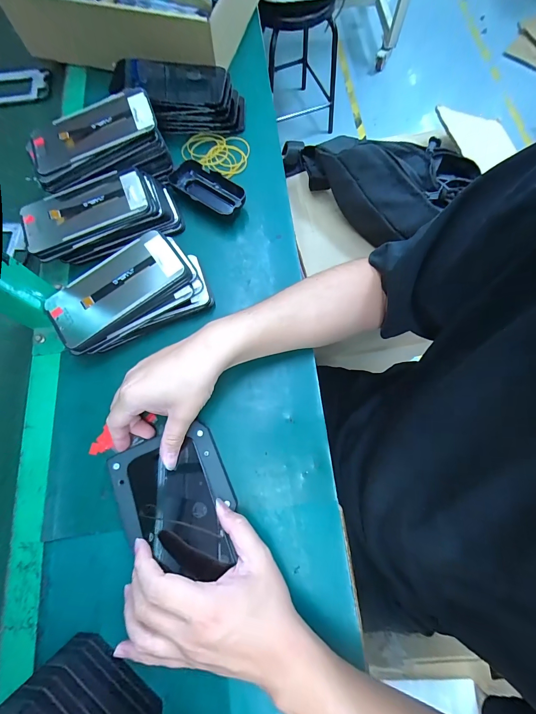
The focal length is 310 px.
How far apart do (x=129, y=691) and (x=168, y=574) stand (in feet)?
0.402

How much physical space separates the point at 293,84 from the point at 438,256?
1.867 metres

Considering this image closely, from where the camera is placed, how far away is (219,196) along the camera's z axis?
446 millimetres

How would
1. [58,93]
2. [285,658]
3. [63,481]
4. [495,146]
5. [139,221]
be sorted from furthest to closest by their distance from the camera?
[495,146] > [58,93] > [139,221] > [63,481] > [285,658]

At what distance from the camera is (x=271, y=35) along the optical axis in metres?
1.094

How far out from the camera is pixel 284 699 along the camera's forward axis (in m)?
0.238

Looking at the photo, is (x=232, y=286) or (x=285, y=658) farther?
(x=232, y=286)

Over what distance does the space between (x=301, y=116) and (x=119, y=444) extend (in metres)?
1.661

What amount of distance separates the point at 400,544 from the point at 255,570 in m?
0.195

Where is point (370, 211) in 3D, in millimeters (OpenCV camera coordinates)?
(145, -206, 435)

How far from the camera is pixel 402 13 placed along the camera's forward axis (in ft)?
5.220

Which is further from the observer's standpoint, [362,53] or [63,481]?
[362,53]

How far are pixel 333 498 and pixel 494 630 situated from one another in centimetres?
16.2

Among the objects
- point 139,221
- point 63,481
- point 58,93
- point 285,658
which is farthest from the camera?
point 58,93

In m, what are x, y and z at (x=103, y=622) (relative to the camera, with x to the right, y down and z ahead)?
(-0.158, 0.256, 0.296)

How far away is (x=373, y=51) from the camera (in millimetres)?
1646

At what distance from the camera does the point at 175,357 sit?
0.296 m

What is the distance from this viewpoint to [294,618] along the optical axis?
26.0cm

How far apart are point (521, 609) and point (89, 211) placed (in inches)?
22.58

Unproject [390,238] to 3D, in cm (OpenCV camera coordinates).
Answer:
(17.2, -16.7, 43.4)

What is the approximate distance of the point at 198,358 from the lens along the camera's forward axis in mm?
294

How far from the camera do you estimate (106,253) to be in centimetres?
41.3
